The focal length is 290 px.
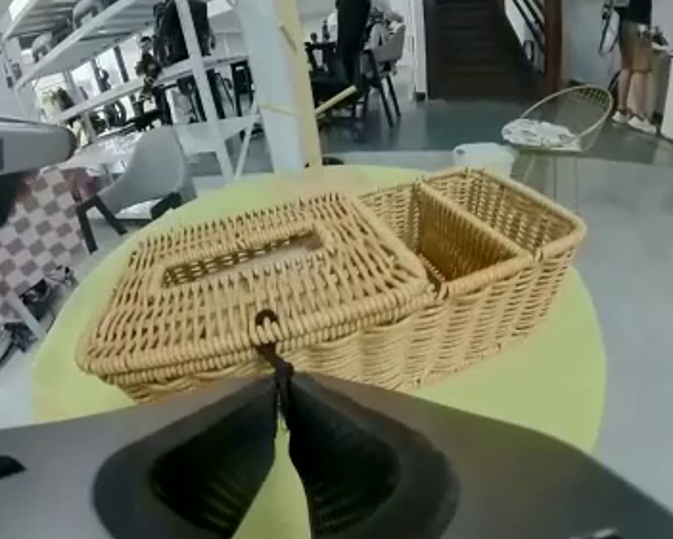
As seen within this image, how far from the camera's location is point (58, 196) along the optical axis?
103.8 cm

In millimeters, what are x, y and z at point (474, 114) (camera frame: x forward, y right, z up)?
(2297, 1276, 1334)

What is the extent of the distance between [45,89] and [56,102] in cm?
35.4

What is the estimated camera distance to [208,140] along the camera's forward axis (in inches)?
54.23

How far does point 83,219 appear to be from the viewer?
843 millimetres

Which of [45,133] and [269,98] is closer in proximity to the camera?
[45,133]

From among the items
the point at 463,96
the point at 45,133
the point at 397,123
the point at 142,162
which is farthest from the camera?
the point at 463,96

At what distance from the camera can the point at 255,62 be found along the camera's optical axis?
1357mm

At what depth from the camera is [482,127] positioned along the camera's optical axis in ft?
6.560

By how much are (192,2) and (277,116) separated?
78.9 centimetres

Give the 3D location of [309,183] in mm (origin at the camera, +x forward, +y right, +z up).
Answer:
(470, -43, 145)

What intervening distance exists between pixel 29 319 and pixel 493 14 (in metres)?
5.888

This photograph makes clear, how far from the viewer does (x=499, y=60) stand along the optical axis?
2872 mm

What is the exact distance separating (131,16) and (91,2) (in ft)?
1.062

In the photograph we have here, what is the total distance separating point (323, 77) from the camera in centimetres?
172.5

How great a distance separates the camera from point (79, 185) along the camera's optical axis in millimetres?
2396

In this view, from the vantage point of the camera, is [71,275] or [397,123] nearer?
[71,275]
